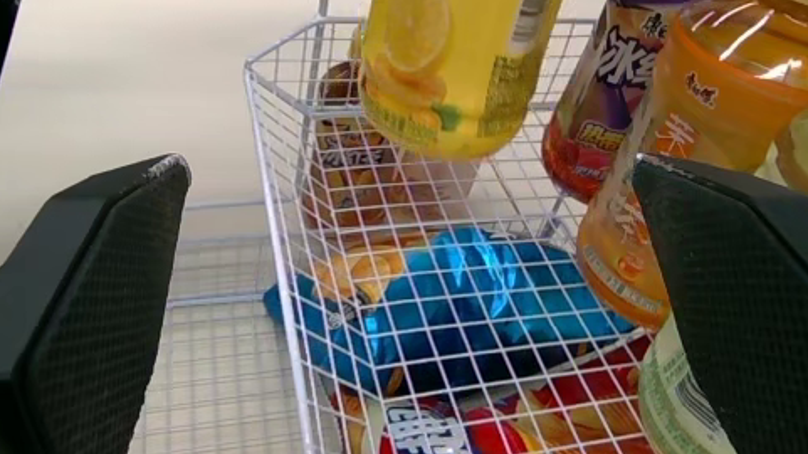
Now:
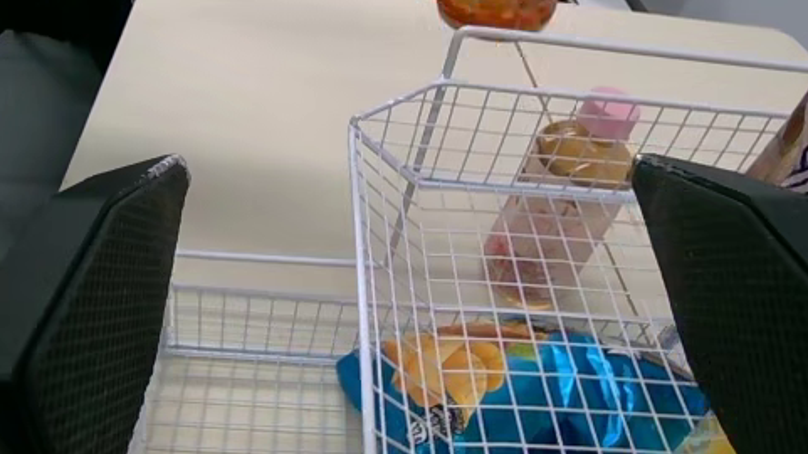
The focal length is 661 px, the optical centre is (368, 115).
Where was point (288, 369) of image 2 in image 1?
[219, 308]
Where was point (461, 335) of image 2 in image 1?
[365, 250]
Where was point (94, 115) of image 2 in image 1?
out of view
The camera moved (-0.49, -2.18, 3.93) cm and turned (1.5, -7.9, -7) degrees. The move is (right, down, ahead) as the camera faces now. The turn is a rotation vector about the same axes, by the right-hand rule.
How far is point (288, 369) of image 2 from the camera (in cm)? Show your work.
Match in image 1: (219, 308)
Lens distortion: small
Without the rotation = (219, 308) rotated by (-1.5, 7.9, 7) degrees = (289, 308)
Shift in y = 308 − 369 = -61 px
Pixels from centre = 308 − 115 = 193 px
Depth = (focal length × move down − pixels from centre × move ahead) ÷ shift = (661 × (-2.18) − 193 × 3.93) ÷ (-61) = (-1440.98 − 758.49) ÷ (-61) = -2199.47 ÷ (-61) = 36.1 cm
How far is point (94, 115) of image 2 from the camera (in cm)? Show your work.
Match in image 1: out of view, so can't triangulate
Depth ≈ 50.6 cm
